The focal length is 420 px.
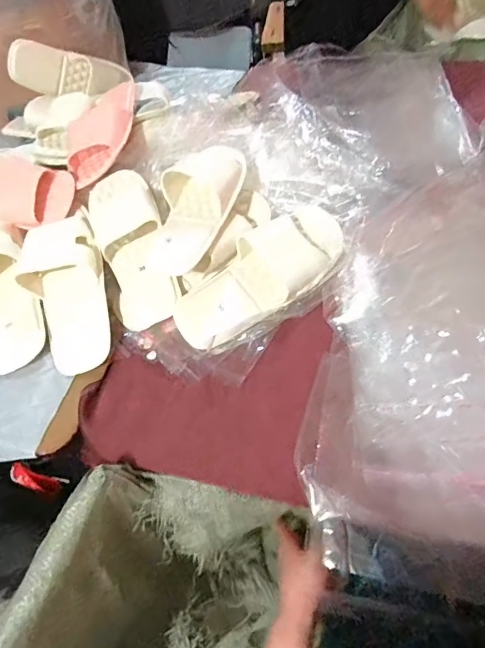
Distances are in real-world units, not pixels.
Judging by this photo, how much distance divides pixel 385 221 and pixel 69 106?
1.909 ft

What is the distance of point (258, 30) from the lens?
5.805 feet

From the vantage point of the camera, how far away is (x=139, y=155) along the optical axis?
2.250ft

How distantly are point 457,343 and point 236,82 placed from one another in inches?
34.88

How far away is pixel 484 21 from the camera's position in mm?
1038

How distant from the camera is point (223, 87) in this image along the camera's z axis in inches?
41.74

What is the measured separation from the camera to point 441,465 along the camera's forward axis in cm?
43.7

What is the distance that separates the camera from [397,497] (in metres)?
0.435

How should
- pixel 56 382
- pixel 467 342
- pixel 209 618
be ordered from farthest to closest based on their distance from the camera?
pixel 209 618, pixel 56 382, pixel 467 342

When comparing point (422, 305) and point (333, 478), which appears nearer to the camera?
point (333, 478)

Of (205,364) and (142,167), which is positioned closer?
(205,364)

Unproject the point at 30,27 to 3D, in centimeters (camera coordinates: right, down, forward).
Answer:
(-40.6, -56.7, 80.4)

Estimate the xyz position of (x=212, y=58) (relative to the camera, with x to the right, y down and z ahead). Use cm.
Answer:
(-11.2, -98.1, 155.0)

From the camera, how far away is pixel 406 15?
113.2 centimetres

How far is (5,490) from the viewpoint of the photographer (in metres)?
0.694

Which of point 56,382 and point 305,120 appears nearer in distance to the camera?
point 56,382

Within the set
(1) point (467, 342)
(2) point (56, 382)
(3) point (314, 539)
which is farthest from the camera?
(2) point (56, 382)

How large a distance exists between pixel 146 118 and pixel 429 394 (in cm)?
61.2

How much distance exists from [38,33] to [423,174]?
2.534 ft

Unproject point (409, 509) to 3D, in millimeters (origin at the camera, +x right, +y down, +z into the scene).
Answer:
(172, 190, 431)

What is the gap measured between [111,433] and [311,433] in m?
0.257

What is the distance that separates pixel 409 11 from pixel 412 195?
2.834 feet

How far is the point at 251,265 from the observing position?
0.597 meters
